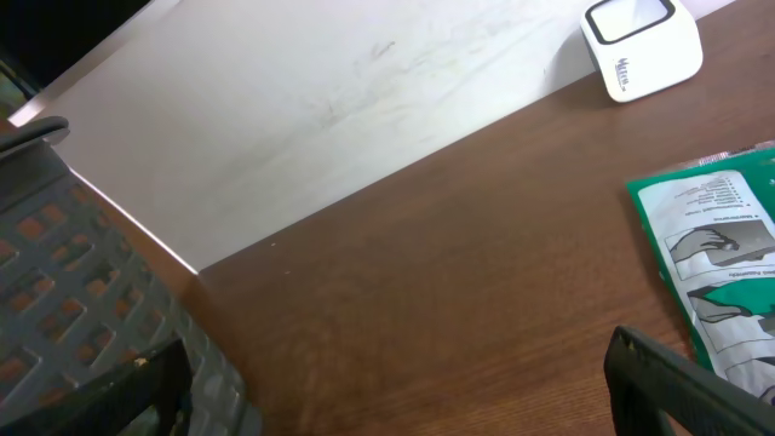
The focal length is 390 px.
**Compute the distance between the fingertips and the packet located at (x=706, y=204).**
11 in

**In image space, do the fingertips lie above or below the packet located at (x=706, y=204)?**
below

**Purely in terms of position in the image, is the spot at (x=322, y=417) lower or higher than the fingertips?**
lower

